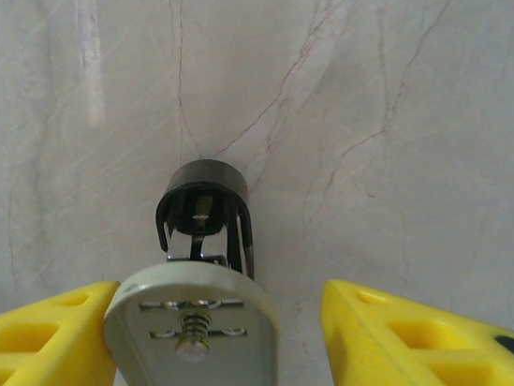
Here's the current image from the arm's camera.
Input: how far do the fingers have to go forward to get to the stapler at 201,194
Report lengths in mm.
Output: 22 millimeters
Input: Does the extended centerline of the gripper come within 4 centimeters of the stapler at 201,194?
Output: yes
